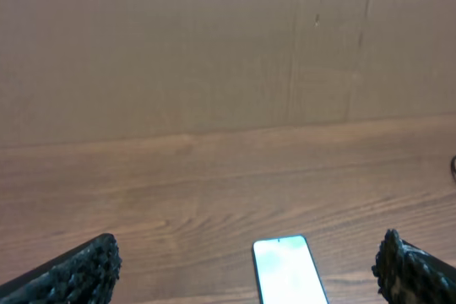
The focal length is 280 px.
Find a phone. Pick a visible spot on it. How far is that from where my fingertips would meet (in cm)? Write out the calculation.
Where the fingertips would meet: pixel (250, 249), depth ≈ 9.5 cm
Phone: pixel (287, 274), depth ≈ 34.0 cm
Ahead = object depth - fingertip depth = 34.0 - 9.5 = 24.5 cm
Right of the fingertips ≈ 4.3 cm
Down from the fingertips ≈ 11.7 cm
Straight-line distance = √(ahead² + right² + down²) = √(24.5² + 4.3² + 11.7²) = 27.5 cm
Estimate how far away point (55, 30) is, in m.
0.49
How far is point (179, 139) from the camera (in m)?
0.61
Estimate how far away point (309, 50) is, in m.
0.56
